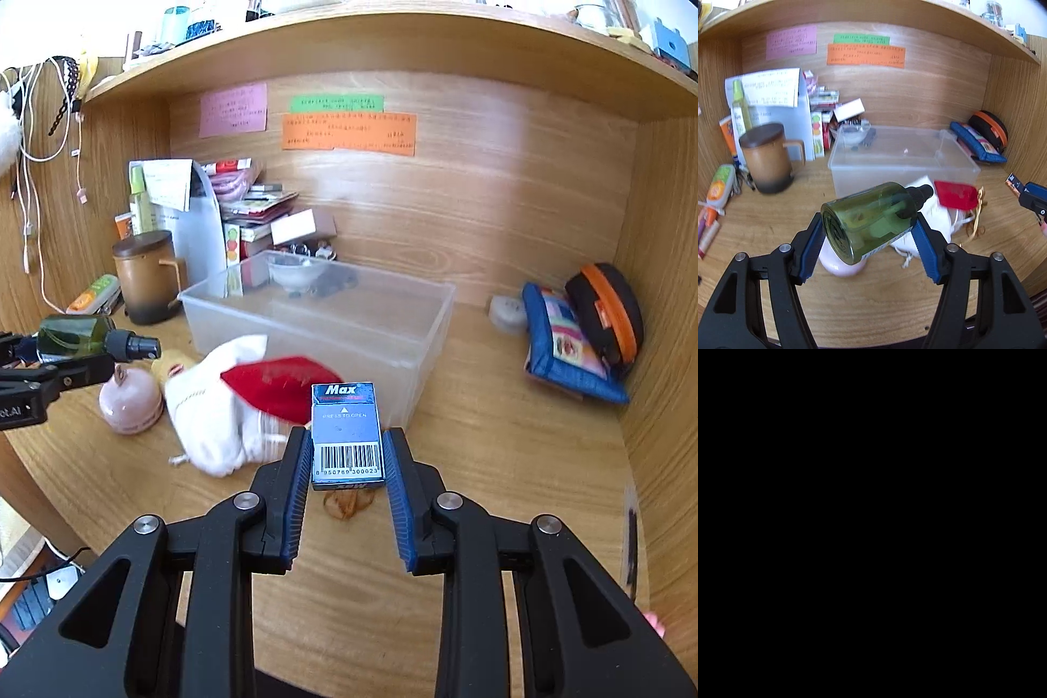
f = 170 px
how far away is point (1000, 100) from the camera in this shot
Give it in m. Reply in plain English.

About 0.368 m from the camera.

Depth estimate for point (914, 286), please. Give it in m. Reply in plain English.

The depth is 0.169 m.

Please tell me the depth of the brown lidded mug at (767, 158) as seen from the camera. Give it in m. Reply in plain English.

About 0.229 m from the camera.

